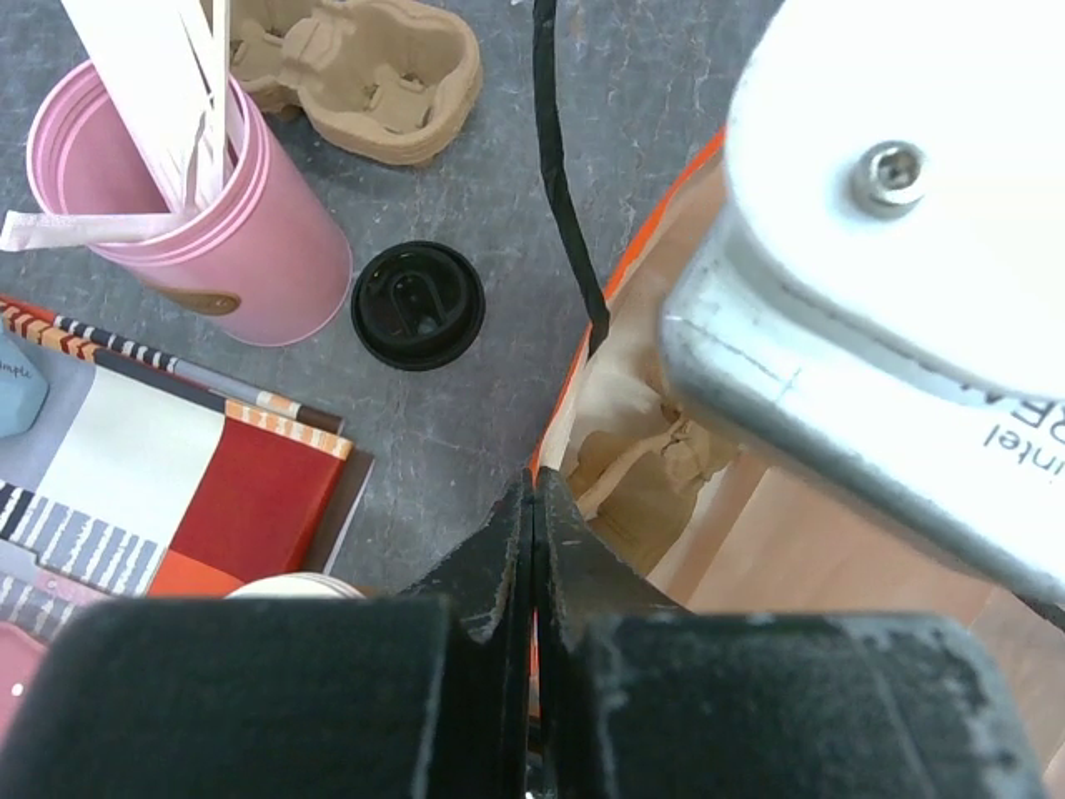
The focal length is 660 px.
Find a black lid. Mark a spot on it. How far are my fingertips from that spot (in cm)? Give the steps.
Where the fingertips would meet: pixel (534, 483), depth: about 14.9 cm
Black lid: pixel (418, 305), depth: about 42.4 cm
Ahead = object depth - fingertip depth = 42.4 - 14.9 = 27.5 cm
Right of the fingertips: about -7.9 cm
Down from the fingertips: about -8.1 cm
Straight-line distance = sqrt(ahead^2 + right^2 + down^2) = sqrt(27.5^2 + (-7.9)^2 + (-8.1)^2) = 29.7 cm
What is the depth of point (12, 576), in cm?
40.5
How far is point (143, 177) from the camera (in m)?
0.36
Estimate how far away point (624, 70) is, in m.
0.48
